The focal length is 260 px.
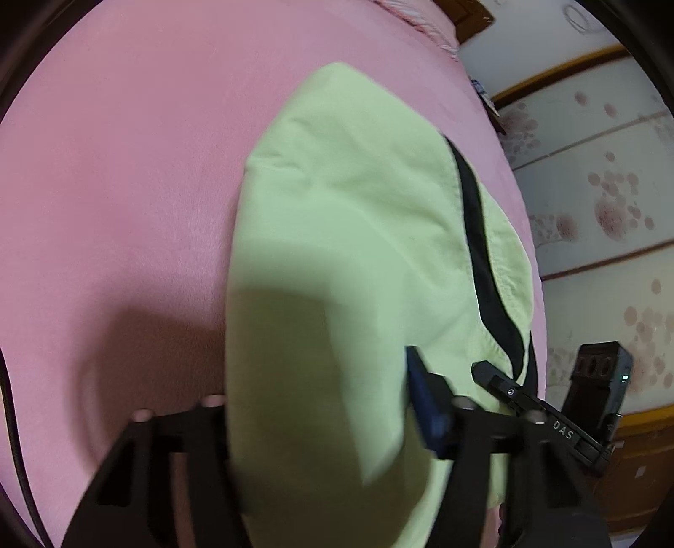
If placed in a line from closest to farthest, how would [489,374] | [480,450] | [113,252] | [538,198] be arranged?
1. [480,450]
2. [113,252]
3. [489,374]
4. [538,198]

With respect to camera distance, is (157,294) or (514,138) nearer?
(157,294)

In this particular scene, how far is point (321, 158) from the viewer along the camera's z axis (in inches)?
5.22

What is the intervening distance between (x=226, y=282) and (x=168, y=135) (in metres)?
0.09

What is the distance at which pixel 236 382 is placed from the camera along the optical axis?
80 mm

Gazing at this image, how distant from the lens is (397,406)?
9.5 cm

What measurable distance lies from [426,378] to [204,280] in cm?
10.2

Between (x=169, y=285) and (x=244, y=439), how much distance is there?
0.232ft

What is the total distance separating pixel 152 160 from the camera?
9.7 centimetres

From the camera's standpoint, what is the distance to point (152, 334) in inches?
3.53

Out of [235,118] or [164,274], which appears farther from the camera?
[235,118]

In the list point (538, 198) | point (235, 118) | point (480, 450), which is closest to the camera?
point (480, 450)

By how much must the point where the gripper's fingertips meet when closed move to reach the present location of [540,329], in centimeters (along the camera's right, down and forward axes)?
(42.0, 5.4, 27.4)

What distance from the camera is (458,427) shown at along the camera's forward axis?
2.55 inches

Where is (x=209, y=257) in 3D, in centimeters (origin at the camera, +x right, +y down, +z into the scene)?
(-5.7, -1.3, 10.8)

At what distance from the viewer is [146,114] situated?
95 millimetres

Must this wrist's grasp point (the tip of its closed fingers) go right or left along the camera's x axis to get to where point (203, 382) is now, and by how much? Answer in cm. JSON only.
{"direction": "left", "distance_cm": 5.8}

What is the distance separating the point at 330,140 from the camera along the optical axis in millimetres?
138

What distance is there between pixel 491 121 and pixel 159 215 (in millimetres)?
1721

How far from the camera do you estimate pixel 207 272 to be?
0.11 m

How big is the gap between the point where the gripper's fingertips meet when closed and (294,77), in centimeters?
22.2

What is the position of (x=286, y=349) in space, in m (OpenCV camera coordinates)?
(-0.017, 0.022, 0.089)

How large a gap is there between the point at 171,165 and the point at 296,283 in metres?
0.09

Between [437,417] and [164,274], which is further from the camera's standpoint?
[164,274]

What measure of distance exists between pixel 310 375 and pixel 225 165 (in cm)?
11.4

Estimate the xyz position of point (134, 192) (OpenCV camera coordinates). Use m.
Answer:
(-0.096, -0.045, 0.090)

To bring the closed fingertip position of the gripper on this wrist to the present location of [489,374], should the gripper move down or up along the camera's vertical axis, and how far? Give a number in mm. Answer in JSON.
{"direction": "down", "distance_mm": 40}
